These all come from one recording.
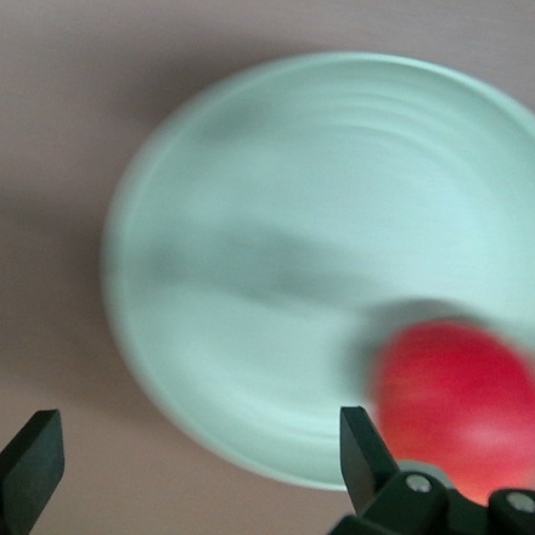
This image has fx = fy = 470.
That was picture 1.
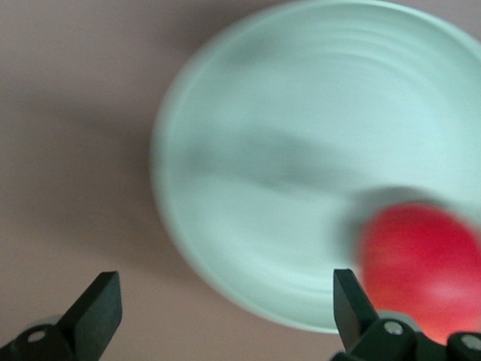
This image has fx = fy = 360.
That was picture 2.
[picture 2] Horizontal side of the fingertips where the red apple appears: right
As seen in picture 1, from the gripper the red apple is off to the right.
